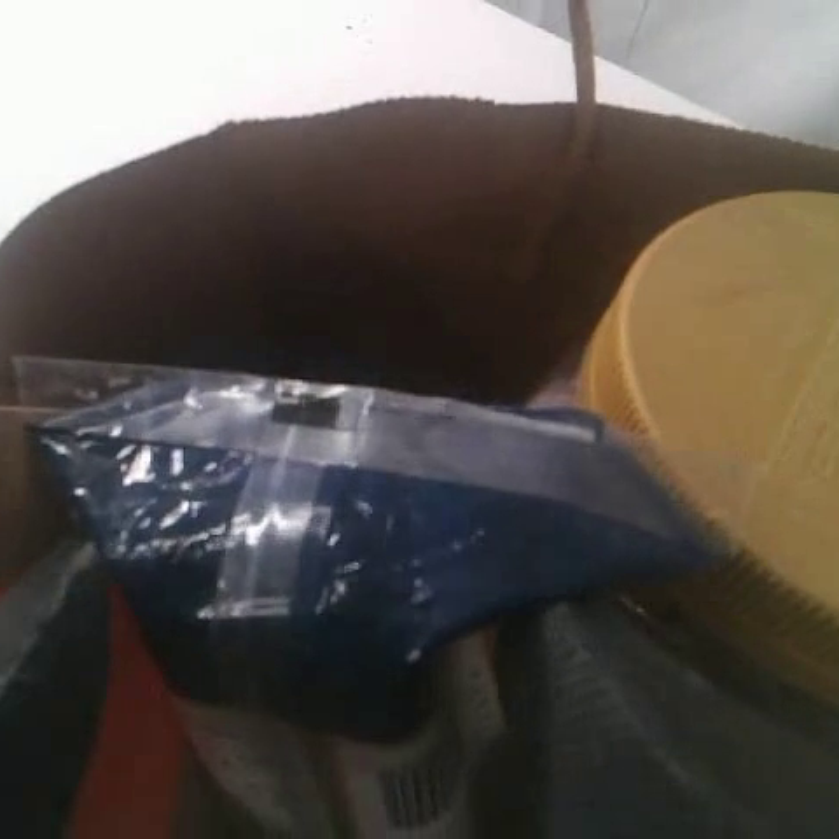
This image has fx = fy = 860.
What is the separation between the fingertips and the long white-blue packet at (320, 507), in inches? 1.0in.
